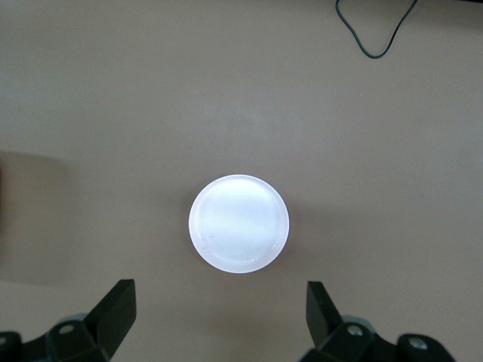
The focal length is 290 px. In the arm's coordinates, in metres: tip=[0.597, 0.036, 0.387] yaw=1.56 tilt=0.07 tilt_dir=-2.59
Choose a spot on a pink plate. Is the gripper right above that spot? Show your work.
Pink plate: at (238, 223)
Going straight down, the gripper lands at: (243, 202)
Offset right in the picture ≈ -0.011 m
Offset up in the picture ≈ -0.040 m
Picture right, in the arm's axes = (cos(yaw), sin(yaw)) = (cos(1.56), sin(1.56)) = (0.011, 1.000)
Picture up, in the arm's axes = (-sin(yaw), cos(yaw)) = (-1.000, 0.011)
Move = offset right × picture right + offset up × picture up = -0.011 × (0.011, 1.000) + (-0.040) × (-1.000, 0.011) = (0.040, -0.011) m
Goal = tip + move = (0.597, 0.036) + (0.040, -0.011) = (0.637, 0.025) m
Length of the move = √(0.040² + (-0.011)²) = 0.041 m
Lined up (within 0.02 m)? 0.041 ≥ 0.02, so no
